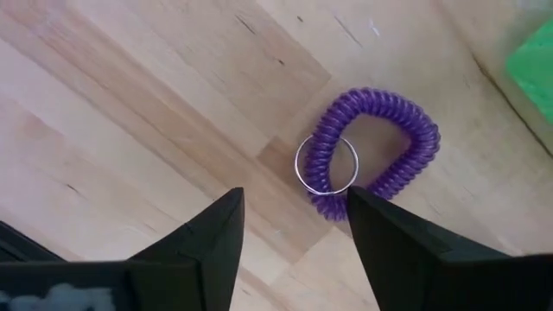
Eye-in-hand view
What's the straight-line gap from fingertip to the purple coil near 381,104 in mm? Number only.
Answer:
46
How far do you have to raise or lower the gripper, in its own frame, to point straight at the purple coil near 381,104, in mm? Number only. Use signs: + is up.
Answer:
37
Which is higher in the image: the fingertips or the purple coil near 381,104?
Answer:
the purple coil near 381,104
